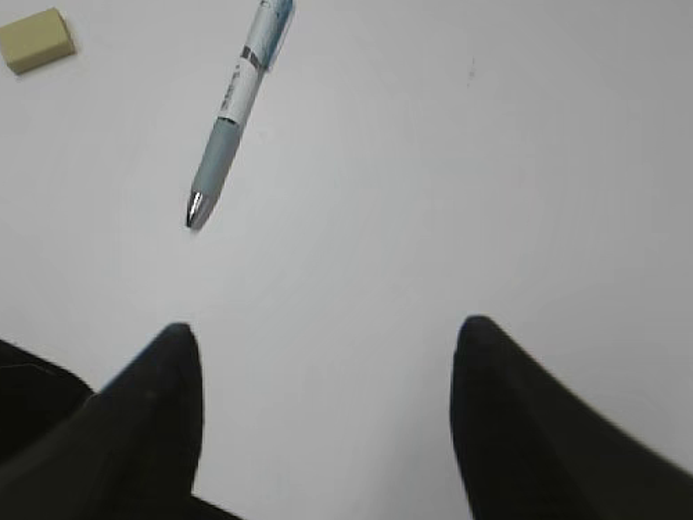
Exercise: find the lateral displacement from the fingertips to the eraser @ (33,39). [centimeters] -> left by 13.8 cm
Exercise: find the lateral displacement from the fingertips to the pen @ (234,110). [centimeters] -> left by 4.1 cm
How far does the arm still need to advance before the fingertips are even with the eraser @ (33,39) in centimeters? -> 24.4 cm
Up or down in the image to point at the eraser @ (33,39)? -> up
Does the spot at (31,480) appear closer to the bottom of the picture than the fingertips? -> yes
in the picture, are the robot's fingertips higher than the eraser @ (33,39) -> no
